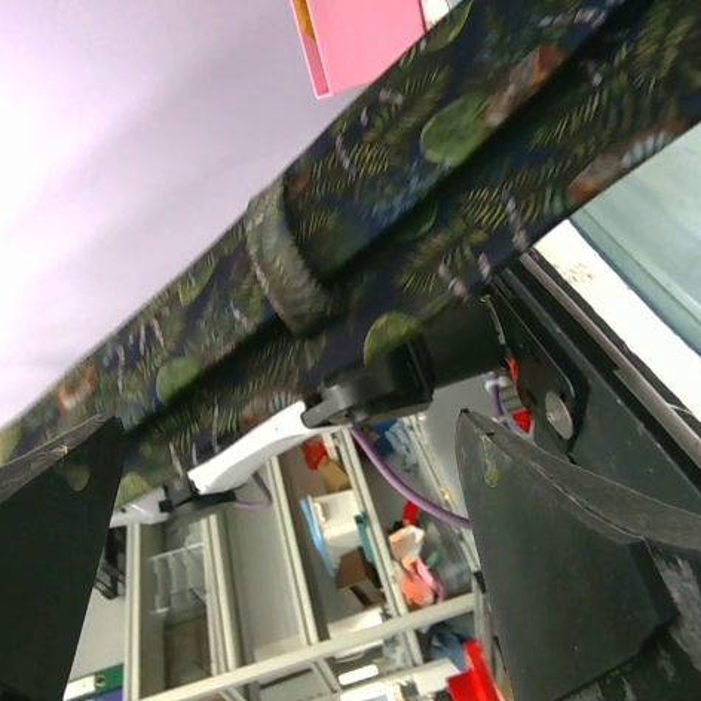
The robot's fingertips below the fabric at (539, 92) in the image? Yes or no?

yes

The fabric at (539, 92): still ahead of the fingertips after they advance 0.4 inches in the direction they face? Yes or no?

yes

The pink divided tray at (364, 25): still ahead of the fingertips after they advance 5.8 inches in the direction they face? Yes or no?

yes

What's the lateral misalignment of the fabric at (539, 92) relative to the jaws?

right 1.9 inches

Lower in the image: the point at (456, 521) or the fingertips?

the point at (456, 521)

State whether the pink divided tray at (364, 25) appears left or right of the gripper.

right

